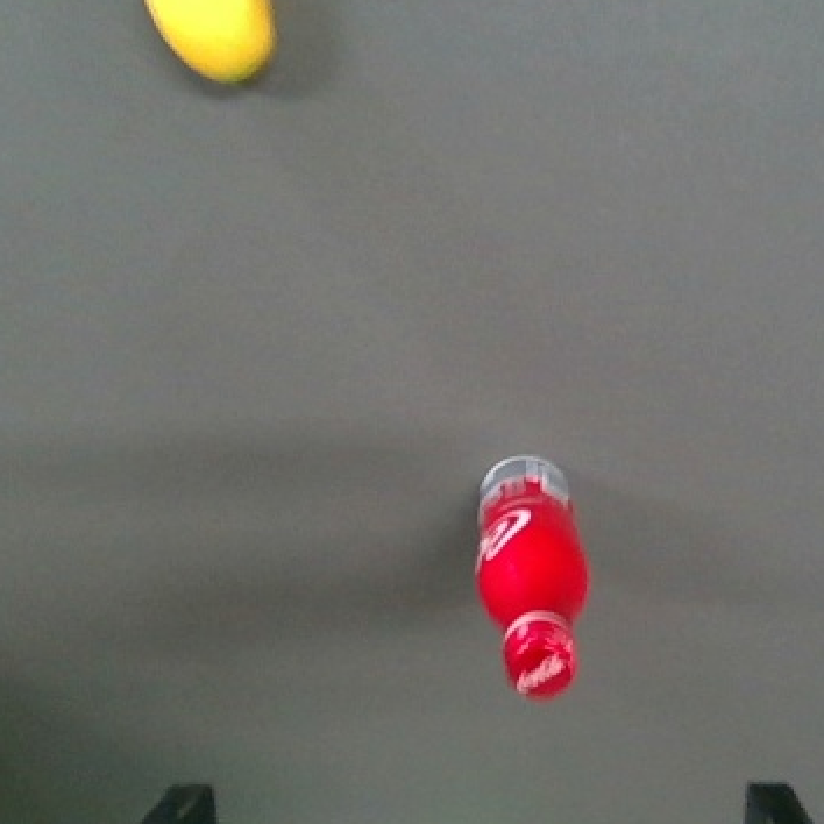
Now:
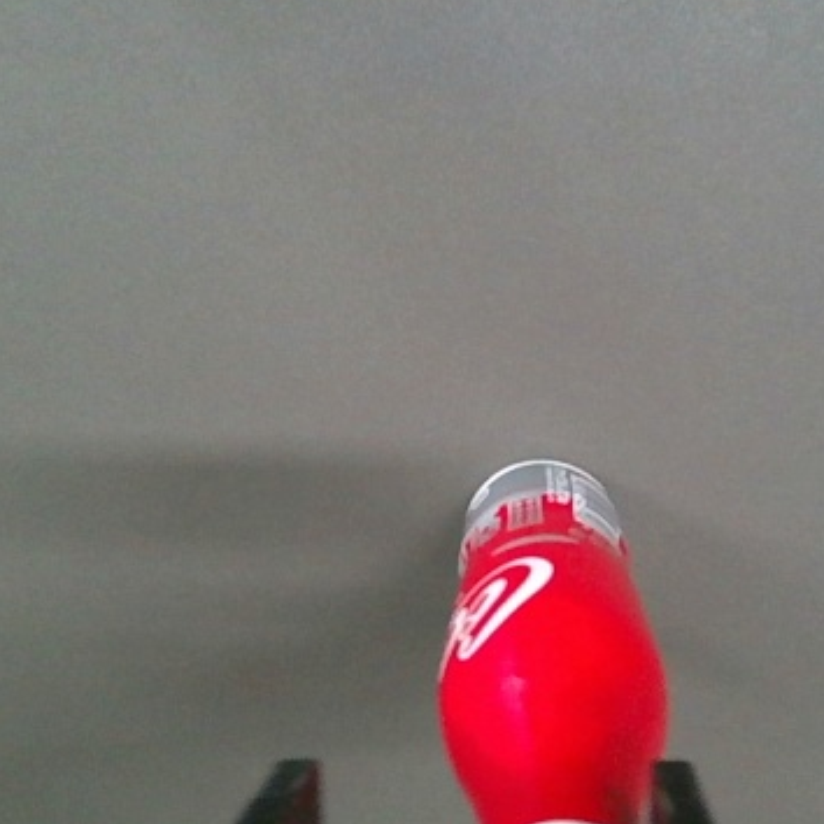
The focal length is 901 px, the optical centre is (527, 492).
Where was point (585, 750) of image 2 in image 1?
[528, 600]
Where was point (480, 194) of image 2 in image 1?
[475, 311]
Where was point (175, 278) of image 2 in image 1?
[300, 364]
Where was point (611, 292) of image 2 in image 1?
[553, 363]
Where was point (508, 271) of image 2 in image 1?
[492, 353]
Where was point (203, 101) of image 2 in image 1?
[316, 266]
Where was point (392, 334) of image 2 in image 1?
[426, 391]
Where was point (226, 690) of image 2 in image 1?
[331, 605]
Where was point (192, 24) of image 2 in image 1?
[310, 226]
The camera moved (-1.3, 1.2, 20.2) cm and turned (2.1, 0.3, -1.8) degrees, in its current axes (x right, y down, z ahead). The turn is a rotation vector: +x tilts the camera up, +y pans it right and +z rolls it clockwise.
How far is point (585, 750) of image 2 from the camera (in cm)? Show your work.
Same point in image 1: (528, 600)
Lens distortion: small
Corrected for the turn = (528, 600) rotated by (-2.1, -0.3, 1.8) degrees = (519, 634)
Disparity in y = 634 - 750 = -116 px
Pixels from centre = 634 - 492 = 142 px
Depth = (focal length * move down - pixels from centre * move ahead) / disparity = (901 * 1.2 - 142 * 20.2) / (-116) = (1081.2 - 2868.4) / (-116) = -1787.2 / (-116) = 15.4 cm
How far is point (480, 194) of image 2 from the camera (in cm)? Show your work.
Same point in image 1: (475, 311)
Lens distortion: small
Corrected for the turn = (475, 311) rotated by (-2.1, -0.3, 1.8) degrees = (476, 343)
Disparity in y = 343 - 194 = 149 px
Pixels from centre = 343 - 492 = -149 px
Depth = (focal length * move down - pixels from centre * move ahead) / disparity = (901 * 1.2 - (-149) * 20.2) / 149 = (1081.2 - (-3009.8)) / 149 = 4091 / 149 = 27.5 cm
